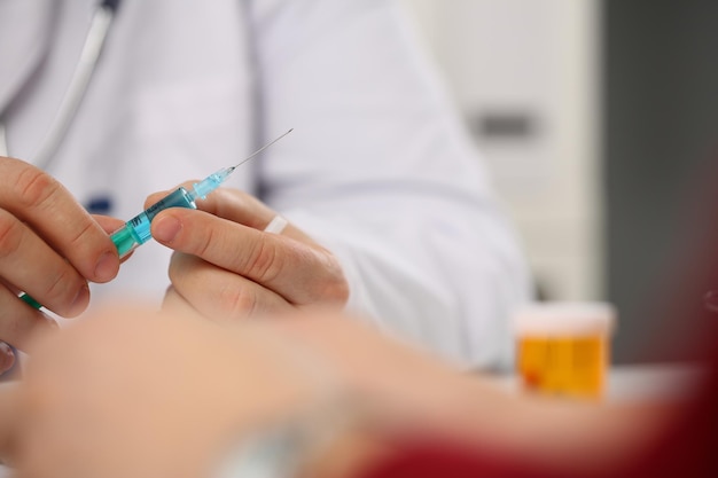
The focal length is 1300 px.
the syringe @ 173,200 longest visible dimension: 0.112 metres
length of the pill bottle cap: 0.047 metres
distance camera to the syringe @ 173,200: 0.461 metres
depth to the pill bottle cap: 0.595 metres
